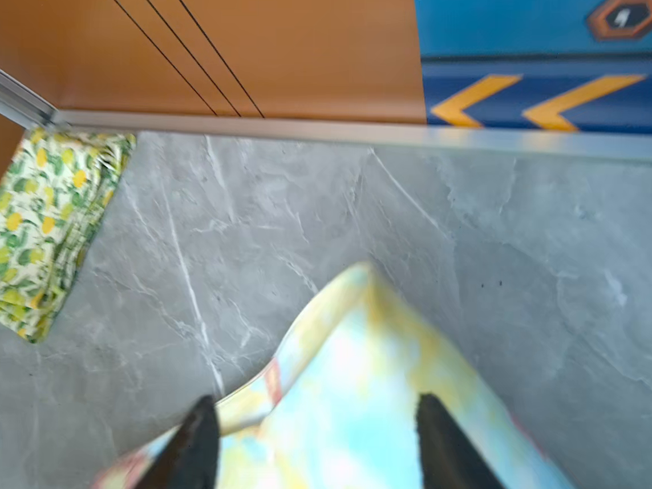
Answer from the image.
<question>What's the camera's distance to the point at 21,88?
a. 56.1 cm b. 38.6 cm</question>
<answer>a.</answer>
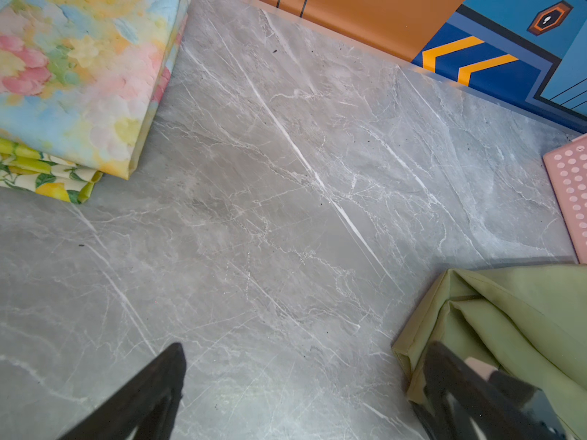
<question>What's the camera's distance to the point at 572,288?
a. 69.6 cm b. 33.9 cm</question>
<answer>b.</answer>
